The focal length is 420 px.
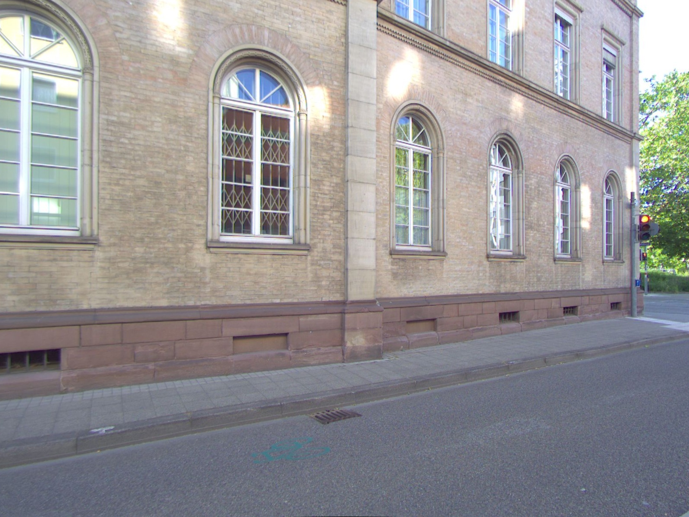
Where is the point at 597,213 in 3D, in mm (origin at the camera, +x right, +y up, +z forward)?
(7900, 1354, 13156)

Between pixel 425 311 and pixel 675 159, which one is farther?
pixel 675 159

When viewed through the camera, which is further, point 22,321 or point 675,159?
point 675,159

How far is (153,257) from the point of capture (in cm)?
567

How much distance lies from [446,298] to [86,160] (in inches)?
260

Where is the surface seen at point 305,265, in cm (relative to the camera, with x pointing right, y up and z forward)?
(-61, -10, 670)

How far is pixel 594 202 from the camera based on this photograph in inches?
515

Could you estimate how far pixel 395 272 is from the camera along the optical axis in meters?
7.97

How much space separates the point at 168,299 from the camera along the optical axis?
571cm

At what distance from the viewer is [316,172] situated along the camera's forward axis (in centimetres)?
677

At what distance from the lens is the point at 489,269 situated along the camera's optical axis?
9771mm

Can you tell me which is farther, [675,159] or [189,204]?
[675,159]

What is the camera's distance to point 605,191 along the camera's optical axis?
14008 mm

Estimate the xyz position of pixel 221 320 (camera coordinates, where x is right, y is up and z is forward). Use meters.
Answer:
(-1.73, -0.84, 5.96)

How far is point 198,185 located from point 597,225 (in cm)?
1231

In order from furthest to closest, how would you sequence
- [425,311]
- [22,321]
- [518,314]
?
[518,314]
[425,311]
[22,321]

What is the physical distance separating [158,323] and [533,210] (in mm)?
9294

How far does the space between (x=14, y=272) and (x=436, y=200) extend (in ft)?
22.9

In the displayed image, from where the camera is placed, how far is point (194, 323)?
229 inches

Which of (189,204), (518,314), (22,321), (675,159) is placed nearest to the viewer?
(22,321)

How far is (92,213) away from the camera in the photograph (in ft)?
17.5

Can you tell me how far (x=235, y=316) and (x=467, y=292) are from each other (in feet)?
17.4

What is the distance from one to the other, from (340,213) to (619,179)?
470 inches
